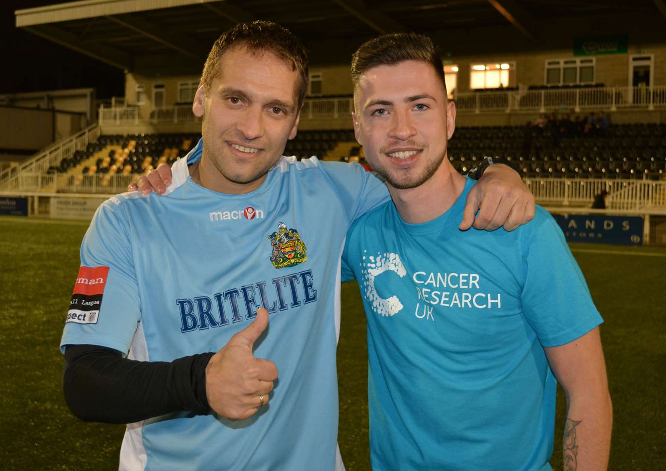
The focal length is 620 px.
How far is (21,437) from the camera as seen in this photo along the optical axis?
3675 mm

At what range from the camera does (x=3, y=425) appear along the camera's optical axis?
12.6 feet

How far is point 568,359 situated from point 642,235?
15.0 meters

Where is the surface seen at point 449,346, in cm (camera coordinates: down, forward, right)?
(33, 182, 34)

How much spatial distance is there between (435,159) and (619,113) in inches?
910

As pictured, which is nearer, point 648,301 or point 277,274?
point 277,274

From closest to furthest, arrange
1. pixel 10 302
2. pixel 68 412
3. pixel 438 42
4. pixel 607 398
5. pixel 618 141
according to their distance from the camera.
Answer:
pixel 607 398 < pixel 68 412 < pixel 10 302 < pixel 618 141 < pixel 438 42

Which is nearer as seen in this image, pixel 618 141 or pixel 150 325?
pixel 150 325

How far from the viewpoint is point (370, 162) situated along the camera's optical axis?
6.70 feet

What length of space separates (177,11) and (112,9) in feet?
8.89

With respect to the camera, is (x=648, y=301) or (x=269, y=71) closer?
(x=269, y=71)

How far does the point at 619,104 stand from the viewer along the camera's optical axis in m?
22.2

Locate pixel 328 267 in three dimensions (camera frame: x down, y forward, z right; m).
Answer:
(0.11, 2.11, -0.02)

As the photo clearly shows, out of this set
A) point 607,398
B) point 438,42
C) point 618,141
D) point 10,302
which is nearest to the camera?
point 607,398

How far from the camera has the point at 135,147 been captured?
2986cm

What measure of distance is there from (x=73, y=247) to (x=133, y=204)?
12.0m

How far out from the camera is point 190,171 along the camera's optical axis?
6.90 ft

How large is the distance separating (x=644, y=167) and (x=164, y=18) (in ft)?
66.2

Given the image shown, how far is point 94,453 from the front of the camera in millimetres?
3502

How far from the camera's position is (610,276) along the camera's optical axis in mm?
9856

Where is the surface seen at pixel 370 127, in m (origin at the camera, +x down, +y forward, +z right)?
(-0.35, 2.01, 0.12)

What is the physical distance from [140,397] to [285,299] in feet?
2.06

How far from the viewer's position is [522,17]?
2335 centimetres
